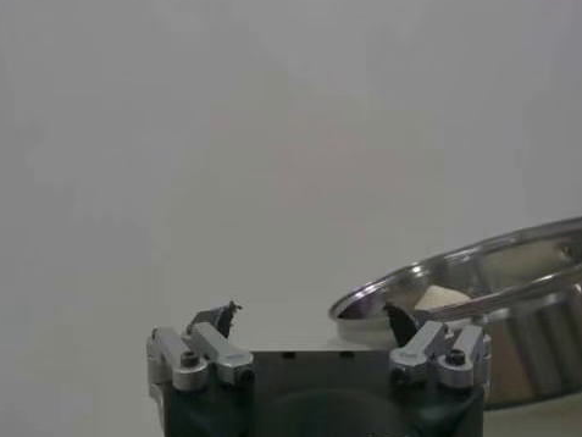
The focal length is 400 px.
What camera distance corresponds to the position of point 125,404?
2.099ft

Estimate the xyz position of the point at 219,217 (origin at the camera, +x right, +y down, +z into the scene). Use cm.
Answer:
(-12.4, -0.1, 69.1)

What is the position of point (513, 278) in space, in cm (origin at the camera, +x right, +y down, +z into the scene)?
(26.5, 7.2, 47.7)

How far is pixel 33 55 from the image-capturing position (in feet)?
2.143

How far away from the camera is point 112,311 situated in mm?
649

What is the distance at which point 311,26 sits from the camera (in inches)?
30.02

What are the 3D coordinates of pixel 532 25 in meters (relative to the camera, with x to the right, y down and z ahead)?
(0.534, -0.427, 0.879)

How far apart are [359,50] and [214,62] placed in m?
0.281

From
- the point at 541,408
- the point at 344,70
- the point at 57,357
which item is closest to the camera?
the point at 541,408

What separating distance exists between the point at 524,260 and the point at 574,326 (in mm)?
244

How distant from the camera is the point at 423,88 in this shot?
79.7 cm

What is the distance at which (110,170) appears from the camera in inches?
26.17

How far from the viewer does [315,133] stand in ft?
2.432

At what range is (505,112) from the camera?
835 millimetres

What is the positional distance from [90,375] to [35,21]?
0.586 meters

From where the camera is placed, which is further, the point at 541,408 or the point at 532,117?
the point at 532,117

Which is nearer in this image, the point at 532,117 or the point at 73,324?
the point at 73,324

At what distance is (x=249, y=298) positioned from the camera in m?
0.689

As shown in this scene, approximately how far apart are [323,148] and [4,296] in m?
0.581

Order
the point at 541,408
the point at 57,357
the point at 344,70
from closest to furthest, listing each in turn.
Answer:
the point at 541,408, the point at 57,357, the point at 344,70

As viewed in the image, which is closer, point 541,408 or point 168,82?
point 541,408

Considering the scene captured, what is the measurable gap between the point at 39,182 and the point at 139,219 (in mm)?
166

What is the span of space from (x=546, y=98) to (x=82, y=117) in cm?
92.9
